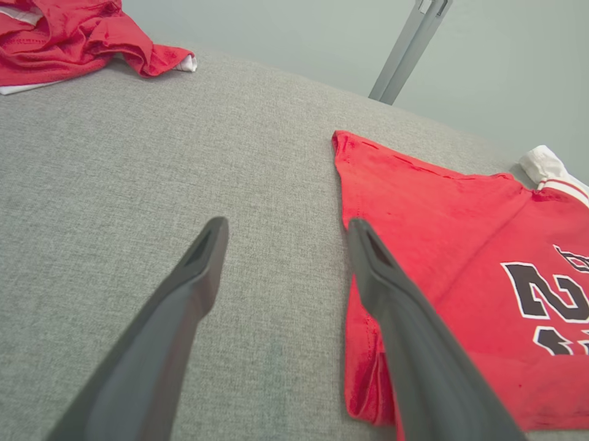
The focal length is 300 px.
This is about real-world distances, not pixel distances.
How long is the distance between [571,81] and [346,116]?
78.4 cm

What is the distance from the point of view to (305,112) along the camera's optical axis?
0.980 feet

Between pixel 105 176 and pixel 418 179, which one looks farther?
pixel 418 179

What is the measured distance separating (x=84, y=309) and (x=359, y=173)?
203 millimetres

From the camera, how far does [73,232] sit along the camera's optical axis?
0.478 ft

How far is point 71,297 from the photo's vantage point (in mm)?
129

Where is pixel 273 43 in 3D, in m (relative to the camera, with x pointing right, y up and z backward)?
(-0.045, 0.379, -0.628)

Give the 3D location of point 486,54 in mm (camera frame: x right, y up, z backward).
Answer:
(435, 375, -676)

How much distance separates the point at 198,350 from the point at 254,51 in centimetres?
66.0

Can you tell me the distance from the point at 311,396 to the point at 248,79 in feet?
0.961

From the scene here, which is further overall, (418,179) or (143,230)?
(418,179)

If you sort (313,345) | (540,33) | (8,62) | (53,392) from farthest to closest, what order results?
1. (540,33)
2. (8,62)
3. (313,345)
4. (53,392)

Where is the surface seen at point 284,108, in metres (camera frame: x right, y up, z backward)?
(-0.010, 0.110, -0.292)

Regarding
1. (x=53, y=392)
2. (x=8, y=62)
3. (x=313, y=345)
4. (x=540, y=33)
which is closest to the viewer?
(x=53, y=392)

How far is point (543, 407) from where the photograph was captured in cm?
16.3

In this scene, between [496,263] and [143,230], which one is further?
[496,263]

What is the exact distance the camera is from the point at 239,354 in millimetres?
140

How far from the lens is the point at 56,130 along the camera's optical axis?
0.596ft

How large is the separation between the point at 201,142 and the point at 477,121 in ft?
2.744

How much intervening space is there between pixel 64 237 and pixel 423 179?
0.268 meters

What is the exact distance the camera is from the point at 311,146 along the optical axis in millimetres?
260

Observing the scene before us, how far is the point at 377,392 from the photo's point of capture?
0.142 metres

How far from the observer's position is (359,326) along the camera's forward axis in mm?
161
